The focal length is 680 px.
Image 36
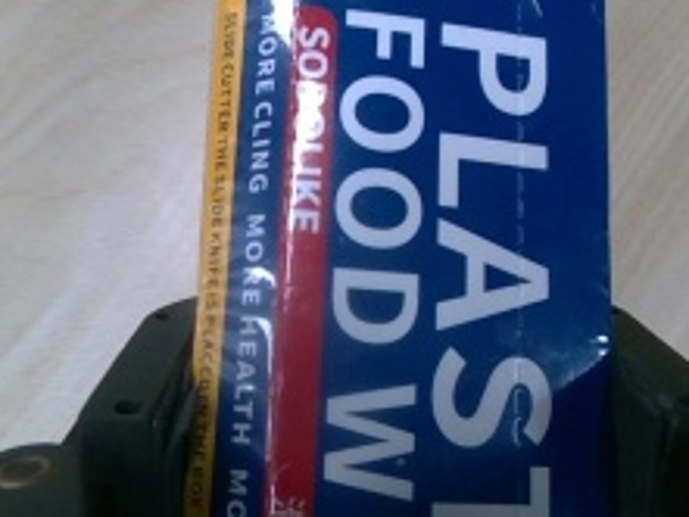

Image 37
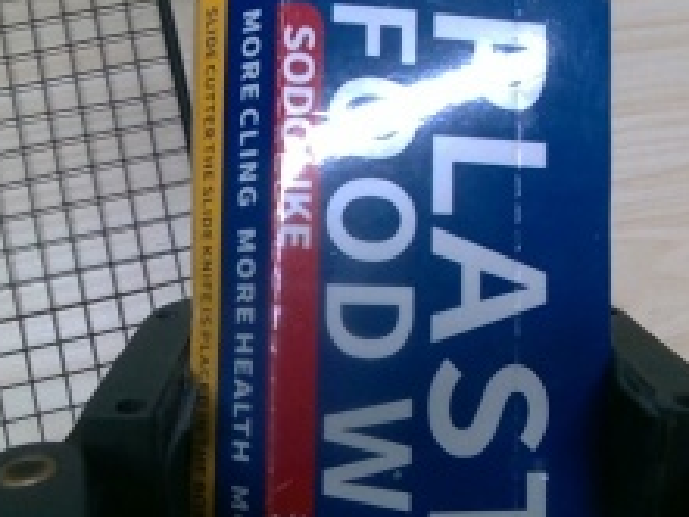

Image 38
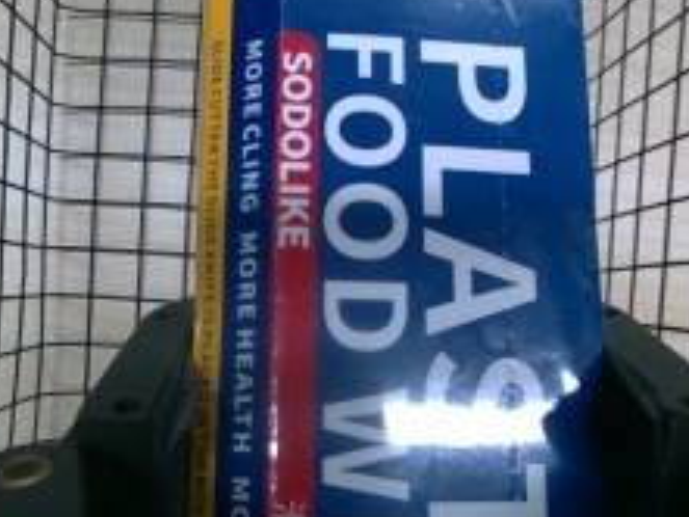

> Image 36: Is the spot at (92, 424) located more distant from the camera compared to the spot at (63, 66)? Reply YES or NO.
NO
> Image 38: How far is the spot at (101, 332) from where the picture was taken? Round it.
18 centimeters
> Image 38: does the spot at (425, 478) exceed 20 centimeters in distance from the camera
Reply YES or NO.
NO
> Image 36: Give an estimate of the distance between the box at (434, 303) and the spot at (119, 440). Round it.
4 centimeters
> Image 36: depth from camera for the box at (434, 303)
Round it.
8 centimeters
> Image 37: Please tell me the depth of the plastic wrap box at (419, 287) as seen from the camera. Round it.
8 centimeters
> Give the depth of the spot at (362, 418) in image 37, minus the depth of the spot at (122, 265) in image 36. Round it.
-7 centimeters
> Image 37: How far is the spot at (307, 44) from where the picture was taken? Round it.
8 centimeters
